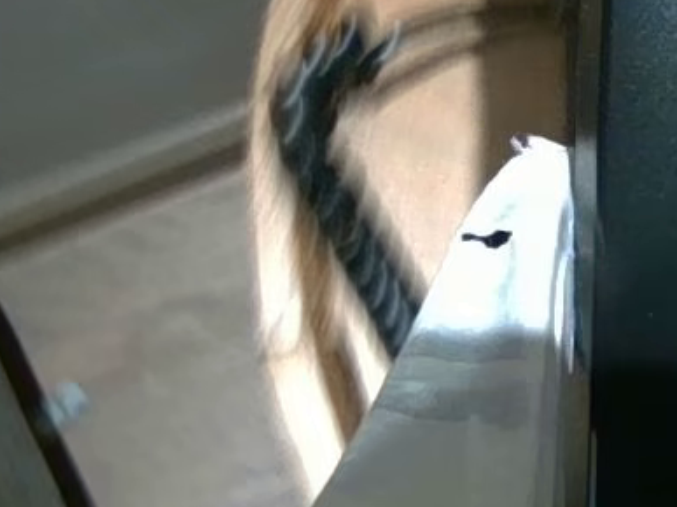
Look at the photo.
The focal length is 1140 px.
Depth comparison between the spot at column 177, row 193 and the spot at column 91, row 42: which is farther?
The spot at column 177, row 193
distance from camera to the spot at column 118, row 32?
647 mm
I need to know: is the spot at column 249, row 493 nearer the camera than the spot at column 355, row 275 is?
No
